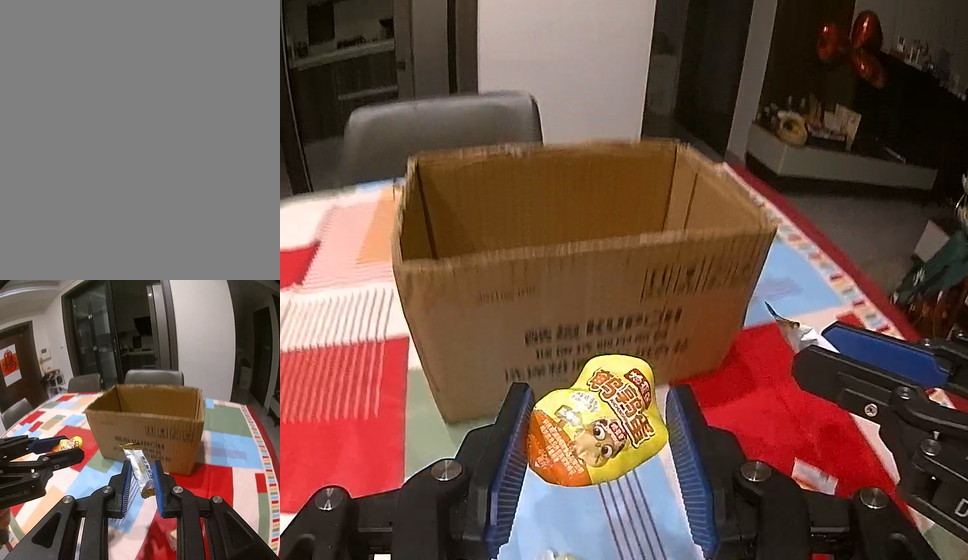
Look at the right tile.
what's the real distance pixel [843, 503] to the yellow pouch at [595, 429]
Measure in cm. roughly 6.6 centimeters
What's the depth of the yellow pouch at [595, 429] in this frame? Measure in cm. roughly 10.5 centimeters
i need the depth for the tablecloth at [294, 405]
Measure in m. roughly 0.250 meters
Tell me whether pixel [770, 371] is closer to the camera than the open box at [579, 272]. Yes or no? no
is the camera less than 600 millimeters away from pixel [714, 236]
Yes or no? yes
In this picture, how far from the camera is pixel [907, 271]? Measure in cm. roughly 199.6 centimeters
